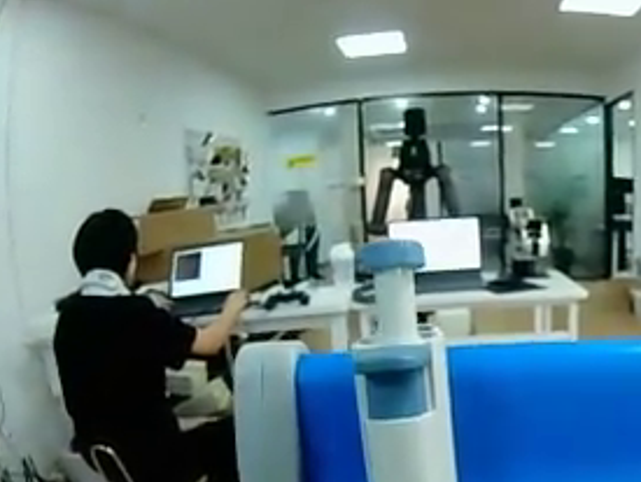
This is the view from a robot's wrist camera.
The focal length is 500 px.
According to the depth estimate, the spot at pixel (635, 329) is 3.22 m from the camera.
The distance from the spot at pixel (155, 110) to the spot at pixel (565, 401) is 3.99 m.
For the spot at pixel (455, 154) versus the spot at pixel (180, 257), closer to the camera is the spot at pixel (180, 257).
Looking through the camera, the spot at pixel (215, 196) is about 4.61 m away.
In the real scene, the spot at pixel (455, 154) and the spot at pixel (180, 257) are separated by 4.22 m, point to point.
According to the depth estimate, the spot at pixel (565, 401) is 0.13 m from the camera.
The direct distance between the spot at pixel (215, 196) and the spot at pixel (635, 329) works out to 3.82 m.
